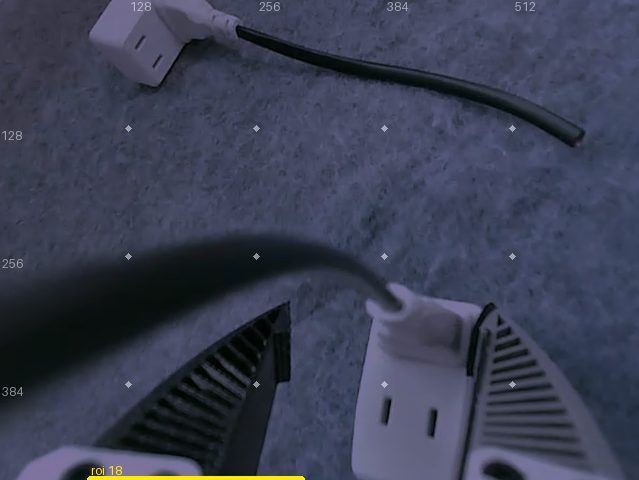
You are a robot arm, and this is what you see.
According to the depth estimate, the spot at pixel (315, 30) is nineteen centimetres from the camera.
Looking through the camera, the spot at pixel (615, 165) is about fourteen centimetres away.
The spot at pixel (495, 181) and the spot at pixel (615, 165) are three centimetres apart.
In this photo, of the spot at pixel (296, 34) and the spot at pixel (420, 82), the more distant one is the spot at pixel (296, 34).
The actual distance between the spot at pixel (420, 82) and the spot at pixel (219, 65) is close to nine centimetres.
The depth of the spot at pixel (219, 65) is twenty centimetres.
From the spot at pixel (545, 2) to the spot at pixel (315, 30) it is eight centimetres.
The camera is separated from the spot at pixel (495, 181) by fifteen centimetres.
